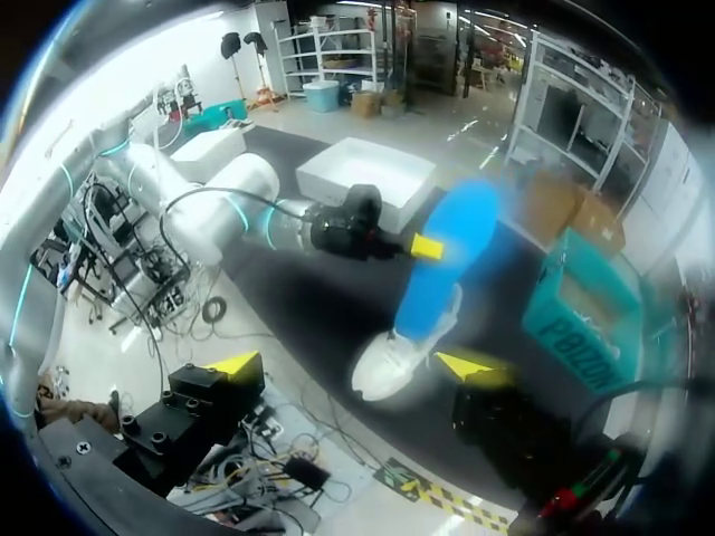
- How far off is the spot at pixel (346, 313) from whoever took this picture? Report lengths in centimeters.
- Maybe 53.2 centimeters.
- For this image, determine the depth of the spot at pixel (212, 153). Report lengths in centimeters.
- Its depth is about 87.9 centimeters.
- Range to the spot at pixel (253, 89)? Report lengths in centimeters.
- Roughly 335.3 centimeters from the viewpoint.
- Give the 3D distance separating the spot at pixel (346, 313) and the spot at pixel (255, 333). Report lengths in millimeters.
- Roughly 994 millimeters in a straight line.
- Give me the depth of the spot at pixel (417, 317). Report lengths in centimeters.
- It's 29.9 centimeters away.
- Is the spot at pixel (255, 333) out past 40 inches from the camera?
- Yes
